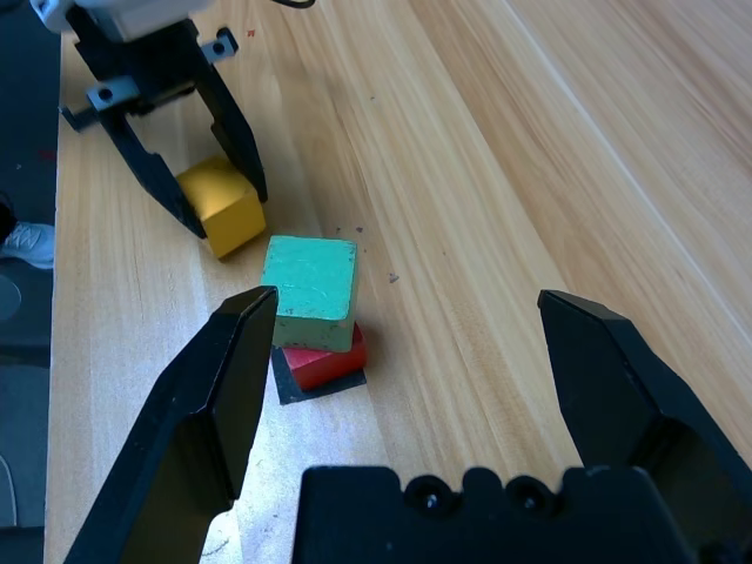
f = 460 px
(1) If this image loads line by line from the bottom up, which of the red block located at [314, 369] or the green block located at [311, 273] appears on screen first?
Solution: the red block
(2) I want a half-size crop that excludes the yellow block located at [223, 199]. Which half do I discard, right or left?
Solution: left
